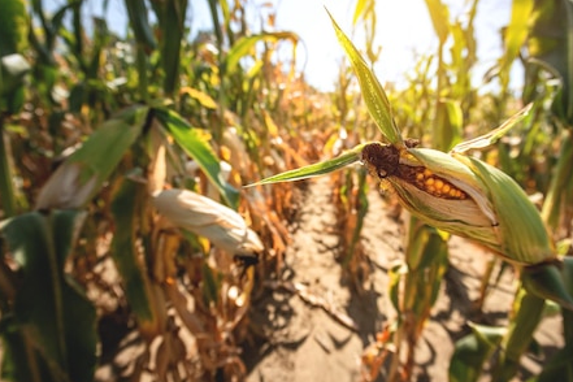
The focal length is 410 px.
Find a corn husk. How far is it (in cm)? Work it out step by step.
Location: (208, 221)
Edge pixels: (155, 195), (263, 248)
Span in pixels = √((263 - 155)² + (248 - 195)²) = 120 px
True span ≈ 18.2 cm
Distance from the camera = focal length · true span / span in pixels = 410 · 18.2 / 120 = 62.2 cm
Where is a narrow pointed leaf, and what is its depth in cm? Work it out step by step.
Location: (130, 254)
Edge pixels: (121, 179), (144, 333)
Span in pixels = √((144 - 121)² + (333 - 179)²) = 156 px
True span ≈ 27.2 cm
Distance from the camera = focal length · true span / span in pixels = 410 · 27.2 / 156 = 71.5 cm
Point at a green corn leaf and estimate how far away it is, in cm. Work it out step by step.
Location: (370, 90)
Edge pixels: (329, 12), (402, 147)
Span in pixels = √((402 - 329)² + (147 - 12)²) = 153 px
True span ≈ 12.2 cm
Distance from the camera = focal length · true span / span in pixels = 410 · 12.2 / 153 = 32.7 cm
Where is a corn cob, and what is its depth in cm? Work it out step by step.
Location: (463, 200)
Edge pixels: (364, 148), (554, 247)
Span in pixels = √((554 - 364)² + (247 - 148)²) = 214 px
True span ≈ 20.2 cm
Distance from the camera = focal length · true span / span in pixels = 410 · 20.2 / 214 = 38.7 cm
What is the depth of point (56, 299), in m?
0.55
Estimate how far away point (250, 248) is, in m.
0.60
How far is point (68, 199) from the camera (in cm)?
56.9
